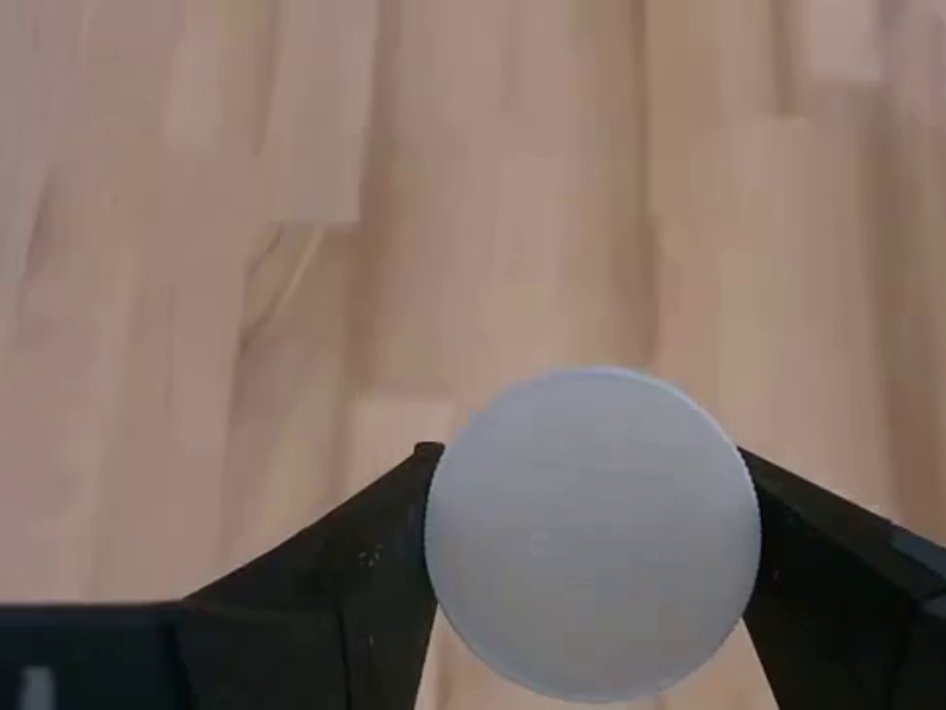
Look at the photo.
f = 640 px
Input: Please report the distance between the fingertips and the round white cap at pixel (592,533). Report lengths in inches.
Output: 1.0
